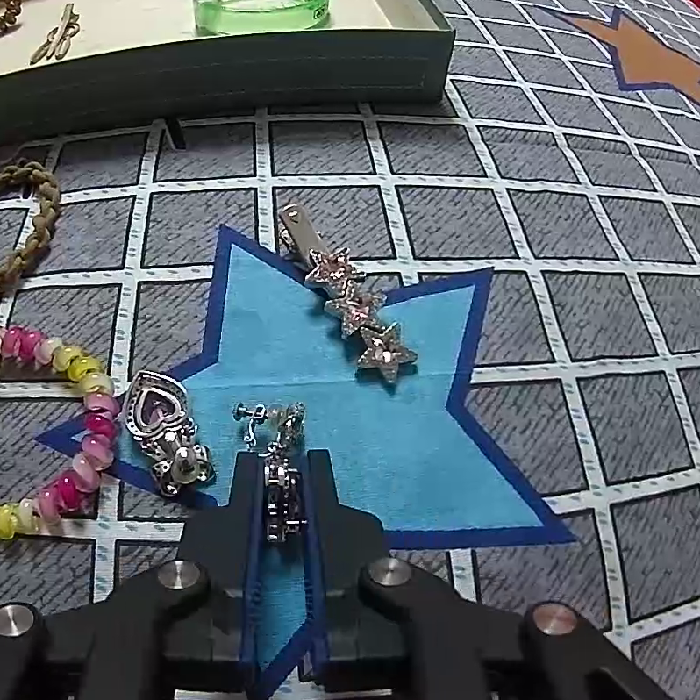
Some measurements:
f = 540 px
Which sits further from the lens, the silver star-studded hair clip or the dangling silver rhinestone earring?
It's the silver star-studded hair clip.
Looking at this photo, what's the depth of the silver heart-shaped pendant?
I'd estimate 13 centimeters.
I'd like the distance from the camera to the blue felt star.
Its depth is about 13 centimeters.
